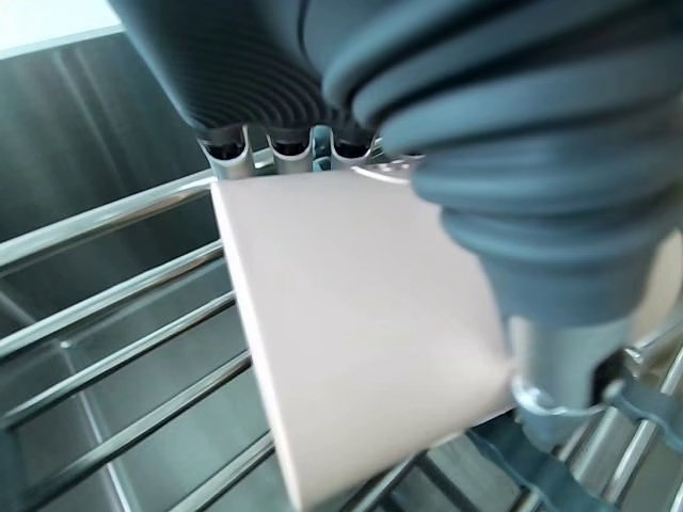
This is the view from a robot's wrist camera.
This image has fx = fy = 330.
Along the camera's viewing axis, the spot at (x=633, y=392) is 98 mm out.
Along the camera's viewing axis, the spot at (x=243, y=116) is 84 mm out.
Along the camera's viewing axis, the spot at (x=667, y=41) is 41 mm out.
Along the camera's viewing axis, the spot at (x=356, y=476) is 82 mm out.
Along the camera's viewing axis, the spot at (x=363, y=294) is 78 mm out.
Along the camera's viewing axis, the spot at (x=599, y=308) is 66 mm out.
